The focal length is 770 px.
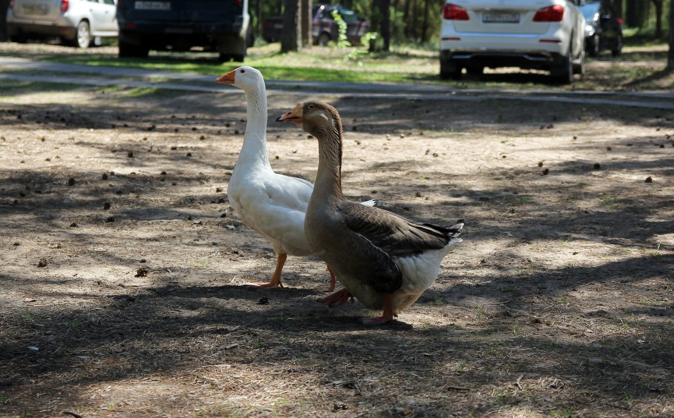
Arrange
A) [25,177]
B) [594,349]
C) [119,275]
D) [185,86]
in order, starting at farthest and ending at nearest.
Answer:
[185,86] > [25,177] > [119,275] > [594,349]

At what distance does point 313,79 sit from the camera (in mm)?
16438

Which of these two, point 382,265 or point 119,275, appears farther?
point 119,275

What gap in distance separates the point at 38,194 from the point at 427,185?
4102 millimetres

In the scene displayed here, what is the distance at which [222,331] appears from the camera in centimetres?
430

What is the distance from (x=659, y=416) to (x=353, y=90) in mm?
12119

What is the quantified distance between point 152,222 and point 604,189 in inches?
192

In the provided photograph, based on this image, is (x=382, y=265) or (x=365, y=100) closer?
(x=382, y=265)

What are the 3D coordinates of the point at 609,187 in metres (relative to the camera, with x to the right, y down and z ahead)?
(3.03, -0.24, 8.52)

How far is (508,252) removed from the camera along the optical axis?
6.28m

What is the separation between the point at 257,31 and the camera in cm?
4206

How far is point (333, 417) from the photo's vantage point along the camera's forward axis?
3.34 meters

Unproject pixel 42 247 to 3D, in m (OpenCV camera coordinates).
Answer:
(-2.26, 0.30, 5.89)

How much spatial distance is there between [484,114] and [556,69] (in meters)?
4.22

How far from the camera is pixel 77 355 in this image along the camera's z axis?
391 centimetres

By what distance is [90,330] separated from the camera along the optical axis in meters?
4.27

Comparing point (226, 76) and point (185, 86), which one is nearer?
point (226, 76)

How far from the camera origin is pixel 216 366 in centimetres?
383

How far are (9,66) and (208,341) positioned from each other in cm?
1501

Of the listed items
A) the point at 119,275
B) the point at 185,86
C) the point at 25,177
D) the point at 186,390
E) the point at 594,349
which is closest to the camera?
the point at 186,390

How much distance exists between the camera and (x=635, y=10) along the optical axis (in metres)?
54.6

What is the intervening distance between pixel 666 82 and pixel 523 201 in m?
10.1

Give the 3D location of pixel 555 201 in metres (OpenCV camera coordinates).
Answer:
(2.27, -0.08, 7.95)
